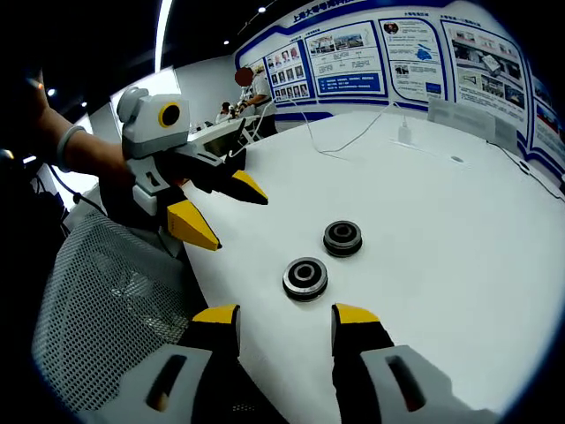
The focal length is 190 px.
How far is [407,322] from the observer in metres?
0.117

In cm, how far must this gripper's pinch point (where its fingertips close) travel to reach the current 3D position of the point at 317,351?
5.0

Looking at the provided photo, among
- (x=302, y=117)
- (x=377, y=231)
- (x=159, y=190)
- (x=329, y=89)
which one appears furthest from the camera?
(x=302, y=117)

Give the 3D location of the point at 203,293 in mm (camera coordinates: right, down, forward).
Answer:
(-95, 86, 188)

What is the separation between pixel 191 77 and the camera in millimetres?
2932

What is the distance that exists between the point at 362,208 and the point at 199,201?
32.7cm

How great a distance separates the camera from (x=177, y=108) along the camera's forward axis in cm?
14.1

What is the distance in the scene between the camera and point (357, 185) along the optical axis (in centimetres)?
30.1

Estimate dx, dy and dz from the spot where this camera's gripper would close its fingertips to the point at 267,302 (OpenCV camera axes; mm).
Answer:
(-22, 20, 43)

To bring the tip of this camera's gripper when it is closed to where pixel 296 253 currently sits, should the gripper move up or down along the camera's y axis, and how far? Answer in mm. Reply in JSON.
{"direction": "up", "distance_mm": 21}

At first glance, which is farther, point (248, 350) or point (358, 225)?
point (358, 225)

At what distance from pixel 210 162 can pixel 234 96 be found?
15.102 feet

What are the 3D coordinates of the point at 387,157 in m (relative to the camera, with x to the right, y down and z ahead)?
(0.238, -0.142, 0.373)

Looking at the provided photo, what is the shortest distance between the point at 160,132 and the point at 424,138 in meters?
0.697

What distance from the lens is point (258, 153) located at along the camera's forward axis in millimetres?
568

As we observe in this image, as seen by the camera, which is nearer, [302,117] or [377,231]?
[377,231]

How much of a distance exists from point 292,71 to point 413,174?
312.2 centimetres

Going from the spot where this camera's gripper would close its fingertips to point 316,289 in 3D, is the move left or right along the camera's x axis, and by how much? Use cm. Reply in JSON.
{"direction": "right", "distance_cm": 2.2}

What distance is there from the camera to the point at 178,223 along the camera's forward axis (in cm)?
12.2

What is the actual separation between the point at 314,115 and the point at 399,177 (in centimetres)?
288.5

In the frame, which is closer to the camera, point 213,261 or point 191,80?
point 213,261

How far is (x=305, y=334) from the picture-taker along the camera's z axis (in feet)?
0.446

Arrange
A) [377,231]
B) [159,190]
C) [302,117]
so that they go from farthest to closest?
1. [302,117]
2. [377,231]
3. [159,190]

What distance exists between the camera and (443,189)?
0.242 metres

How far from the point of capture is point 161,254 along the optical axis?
0.666 ft

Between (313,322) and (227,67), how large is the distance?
497.6 cm

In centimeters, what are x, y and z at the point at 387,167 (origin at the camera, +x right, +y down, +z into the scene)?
(20.8, -10.5, 33.4)
